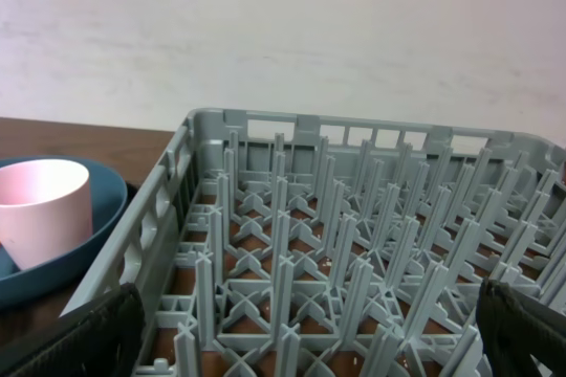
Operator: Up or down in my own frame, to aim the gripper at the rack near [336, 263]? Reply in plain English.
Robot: It's down.
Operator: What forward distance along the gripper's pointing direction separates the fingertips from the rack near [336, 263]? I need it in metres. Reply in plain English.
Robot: 0.167 m.
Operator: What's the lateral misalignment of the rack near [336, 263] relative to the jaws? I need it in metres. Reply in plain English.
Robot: Estimate: 0.029 m right.
